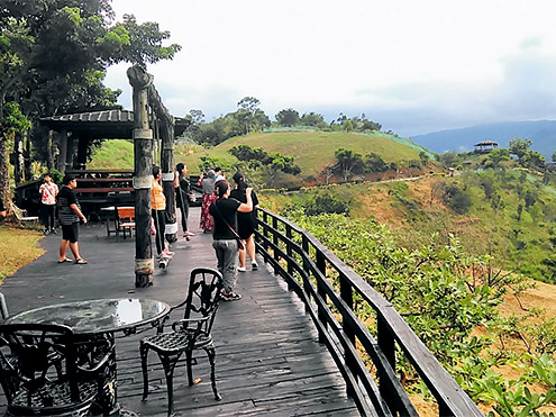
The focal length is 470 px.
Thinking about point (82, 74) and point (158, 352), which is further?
point (82, 74)

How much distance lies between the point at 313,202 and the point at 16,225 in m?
30.9

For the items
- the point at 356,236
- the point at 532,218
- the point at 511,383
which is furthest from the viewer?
the point at 532,218

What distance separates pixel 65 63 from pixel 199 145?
1652 inches

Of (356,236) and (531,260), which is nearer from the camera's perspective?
(356,236)

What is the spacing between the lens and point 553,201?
157 ft

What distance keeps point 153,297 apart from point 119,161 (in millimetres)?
34637

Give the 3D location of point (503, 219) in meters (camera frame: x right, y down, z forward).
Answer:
(22.43, 1.12, 45.33)

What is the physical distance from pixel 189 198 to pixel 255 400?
1324 cm

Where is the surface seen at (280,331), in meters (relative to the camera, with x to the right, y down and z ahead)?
(0.03, 1.26, 4.86)

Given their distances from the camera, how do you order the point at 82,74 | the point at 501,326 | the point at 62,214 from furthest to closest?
the point at 82,74 → the point at 62,214 → the point at 501,326

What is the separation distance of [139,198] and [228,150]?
5008 cm

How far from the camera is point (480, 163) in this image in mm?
63203

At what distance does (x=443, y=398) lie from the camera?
1790 mm

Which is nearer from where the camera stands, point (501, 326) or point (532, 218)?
point (501, 326)

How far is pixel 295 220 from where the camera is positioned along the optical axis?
13352mm

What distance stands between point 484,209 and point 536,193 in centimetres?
645

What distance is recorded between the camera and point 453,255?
6187 mm

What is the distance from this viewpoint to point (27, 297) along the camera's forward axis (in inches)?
256

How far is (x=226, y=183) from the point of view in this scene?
5.82m

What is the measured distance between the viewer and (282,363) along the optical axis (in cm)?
408

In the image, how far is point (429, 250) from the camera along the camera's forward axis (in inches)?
264

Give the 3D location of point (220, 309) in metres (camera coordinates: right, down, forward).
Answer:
(-0.67, 1.19, 5.62)
